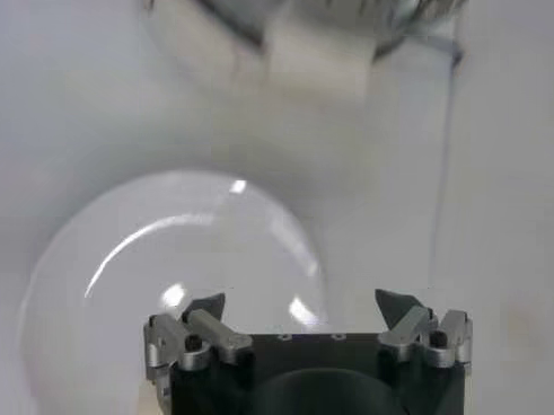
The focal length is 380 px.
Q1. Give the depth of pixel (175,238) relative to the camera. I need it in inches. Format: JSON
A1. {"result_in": 15.6}

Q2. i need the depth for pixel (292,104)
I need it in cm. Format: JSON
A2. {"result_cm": 45.1}

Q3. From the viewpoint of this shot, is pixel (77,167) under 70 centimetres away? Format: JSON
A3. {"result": true}

